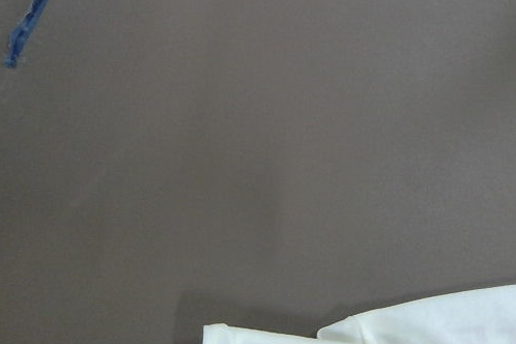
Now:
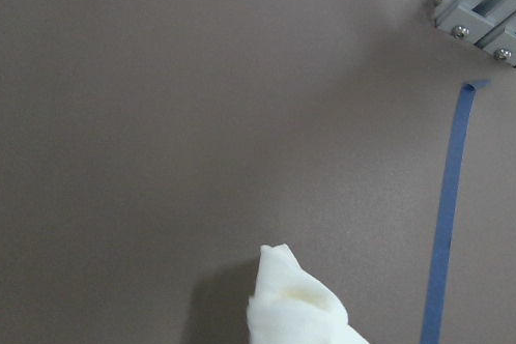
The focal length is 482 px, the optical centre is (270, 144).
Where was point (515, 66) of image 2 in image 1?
out of view
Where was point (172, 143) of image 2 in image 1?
[439, 67]
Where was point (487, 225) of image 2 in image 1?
out of view
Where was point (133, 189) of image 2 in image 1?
[424, 100]
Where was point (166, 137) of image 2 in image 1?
[434, 63]
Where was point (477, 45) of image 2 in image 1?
out of view
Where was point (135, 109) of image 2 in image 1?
[409, 46]
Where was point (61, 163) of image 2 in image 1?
[375, 87]
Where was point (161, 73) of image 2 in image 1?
[417, 18]
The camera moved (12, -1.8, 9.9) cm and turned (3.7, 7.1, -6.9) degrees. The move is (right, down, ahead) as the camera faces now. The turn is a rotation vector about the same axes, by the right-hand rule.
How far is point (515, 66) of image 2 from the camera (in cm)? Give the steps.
In image 1: out of view, so can't triangulate
Depth: about 32.1 cm
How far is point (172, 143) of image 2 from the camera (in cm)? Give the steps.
In image 1: (439, 67)
Lens distortion: small
With the camera's turn undone = (439, 67) rotated by (-3.7, -7.1, 6.9) degrees = (379, 117)
Parallax in x = 379 - 172 = 207 px
Pixels from centre = 379 - 270 = 109 px
Depth = (focal length * move right - pixels from centre * move ahead) / parallax = (482 * 12 - 109 * 9.9) / 207 = (5784 - 1079.1) / 207 = 4704.9 / 207 = 22.7 cm
